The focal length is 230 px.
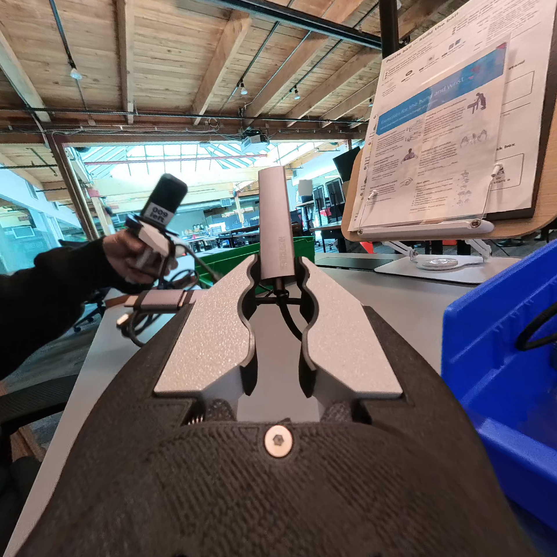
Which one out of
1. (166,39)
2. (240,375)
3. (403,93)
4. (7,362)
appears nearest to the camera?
(240,375)

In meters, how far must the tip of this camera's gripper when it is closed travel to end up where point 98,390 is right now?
0.31

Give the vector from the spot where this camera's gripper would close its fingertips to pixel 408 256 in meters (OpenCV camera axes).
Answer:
(0.343, -0.043, 0.463)

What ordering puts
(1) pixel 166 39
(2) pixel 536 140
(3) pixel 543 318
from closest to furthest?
(3) pixel 543 318 < (2) pixel 536 140 < (1) pixel 166 39

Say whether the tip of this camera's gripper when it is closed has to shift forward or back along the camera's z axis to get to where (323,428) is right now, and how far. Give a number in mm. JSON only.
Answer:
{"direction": "back", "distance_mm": 101}

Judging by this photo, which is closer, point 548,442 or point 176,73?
point 548,442

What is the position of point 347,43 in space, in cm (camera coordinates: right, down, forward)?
(113.3, -388.4, 386.1)

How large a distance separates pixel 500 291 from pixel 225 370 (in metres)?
0.16

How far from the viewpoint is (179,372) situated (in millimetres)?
68

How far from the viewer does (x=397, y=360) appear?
71mm

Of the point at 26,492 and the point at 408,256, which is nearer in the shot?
the point at 26,492

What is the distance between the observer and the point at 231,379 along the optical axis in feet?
0.22

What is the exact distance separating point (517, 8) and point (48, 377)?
3101 millimetres

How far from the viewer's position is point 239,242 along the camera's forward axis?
16.159 ft

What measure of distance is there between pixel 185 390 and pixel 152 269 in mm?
334

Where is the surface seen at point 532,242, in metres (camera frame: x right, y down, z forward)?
(3.134, -0.443, 2.886)

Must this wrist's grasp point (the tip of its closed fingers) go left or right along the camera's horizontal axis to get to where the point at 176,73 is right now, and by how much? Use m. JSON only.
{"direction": "left", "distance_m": 1.642}

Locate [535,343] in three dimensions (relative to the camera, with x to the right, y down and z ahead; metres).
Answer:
(0.164, 0.041, 0.149)

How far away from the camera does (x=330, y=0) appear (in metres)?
3.00

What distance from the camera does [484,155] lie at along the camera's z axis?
13.70 inches

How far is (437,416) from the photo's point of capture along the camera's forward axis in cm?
5.8

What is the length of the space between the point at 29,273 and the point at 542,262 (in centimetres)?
57.7

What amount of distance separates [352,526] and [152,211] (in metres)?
0.45

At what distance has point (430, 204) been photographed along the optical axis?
39.4 centimetres

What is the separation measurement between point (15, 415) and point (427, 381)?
523 mm

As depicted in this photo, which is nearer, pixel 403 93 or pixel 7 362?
pixel 7 362

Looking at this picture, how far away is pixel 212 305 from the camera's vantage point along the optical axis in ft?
0.30
